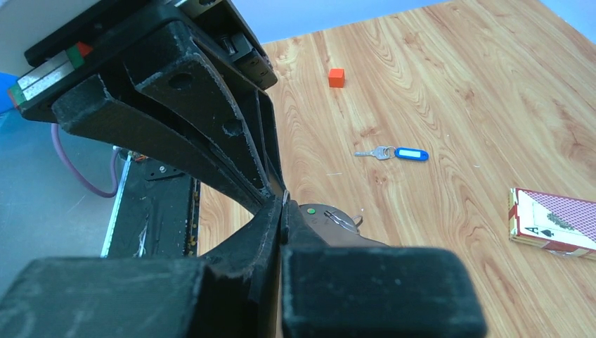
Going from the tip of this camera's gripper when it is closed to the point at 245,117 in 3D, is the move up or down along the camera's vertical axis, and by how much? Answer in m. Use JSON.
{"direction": "up", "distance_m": 0.044}

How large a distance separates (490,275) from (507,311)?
3.8cm

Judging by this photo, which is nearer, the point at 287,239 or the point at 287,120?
the point at 287,239

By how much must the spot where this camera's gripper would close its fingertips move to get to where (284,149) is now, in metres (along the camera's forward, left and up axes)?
(0.352, 0.011, 0.047)

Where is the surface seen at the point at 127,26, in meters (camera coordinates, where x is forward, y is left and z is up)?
(0.088, 0.049, 0.042)

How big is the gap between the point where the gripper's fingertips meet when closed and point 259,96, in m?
0.06

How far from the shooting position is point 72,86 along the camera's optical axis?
0.09 m

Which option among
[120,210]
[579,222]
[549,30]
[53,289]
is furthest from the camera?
[549,30]

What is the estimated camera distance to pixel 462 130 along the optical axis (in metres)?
0.47

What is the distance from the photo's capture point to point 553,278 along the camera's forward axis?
0.33 m

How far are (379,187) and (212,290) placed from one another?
41.2cm

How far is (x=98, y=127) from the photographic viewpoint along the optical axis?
0.10m

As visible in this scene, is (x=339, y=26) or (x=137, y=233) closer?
(x=137, y=233)

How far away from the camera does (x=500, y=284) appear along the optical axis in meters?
0.34

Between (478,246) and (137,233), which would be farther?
(137,233)

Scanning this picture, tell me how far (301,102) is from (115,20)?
0.47 m

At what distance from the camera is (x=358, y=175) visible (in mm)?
449

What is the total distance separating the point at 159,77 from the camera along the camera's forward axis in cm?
8.8

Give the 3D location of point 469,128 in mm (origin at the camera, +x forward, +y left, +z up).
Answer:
(465, -271, 60)

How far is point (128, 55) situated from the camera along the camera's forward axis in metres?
0.09

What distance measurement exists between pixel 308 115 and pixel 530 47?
424mm

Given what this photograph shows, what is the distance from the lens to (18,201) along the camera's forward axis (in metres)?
0.53

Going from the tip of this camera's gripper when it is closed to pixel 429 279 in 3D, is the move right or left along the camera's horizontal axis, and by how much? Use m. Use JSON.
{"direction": "right", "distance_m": 0.020}

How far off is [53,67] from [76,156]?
0.59 meters

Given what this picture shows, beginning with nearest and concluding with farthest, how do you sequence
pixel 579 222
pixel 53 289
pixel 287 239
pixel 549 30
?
pixel 53 289 < pixel 287 239 < pixel 579 222 < pixel 549 30

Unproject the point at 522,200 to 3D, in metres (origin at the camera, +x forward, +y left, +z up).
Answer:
(0.366, -0.279, -0.040)

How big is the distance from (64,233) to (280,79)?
45.6 centimetres
